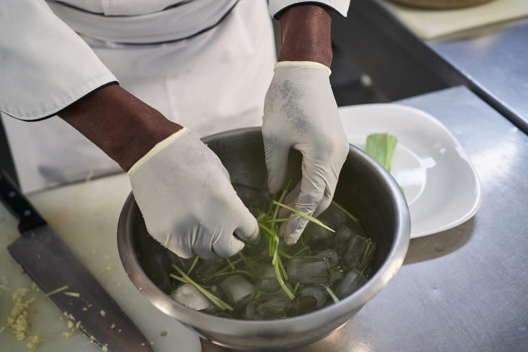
how long the ice cube at (268, 308) is?
I make the ice cube at (268, 308) about 43 mm.
How wide is the white latex glove at (307, 135) where the fingers would close on it?
Approximately 82 mm.
Which of the bowl rim at (284, 323) and the glove cuff at (157, 149) is the camera farther from?
The glove cuff is the farther one.
